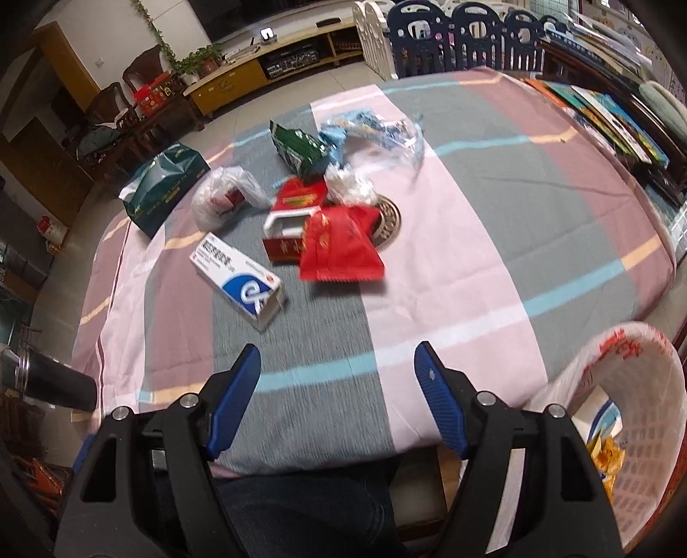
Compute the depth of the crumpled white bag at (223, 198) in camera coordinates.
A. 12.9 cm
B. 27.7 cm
B
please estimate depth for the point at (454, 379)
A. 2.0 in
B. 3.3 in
B
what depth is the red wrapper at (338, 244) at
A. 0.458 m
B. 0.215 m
B
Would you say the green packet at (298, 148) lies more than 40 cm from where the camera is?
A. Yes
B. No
B
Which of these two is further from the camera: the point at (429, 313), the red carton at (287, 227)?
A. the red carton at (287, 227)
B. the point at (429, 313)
A
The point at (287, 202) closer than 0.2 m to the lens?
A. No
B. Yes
A
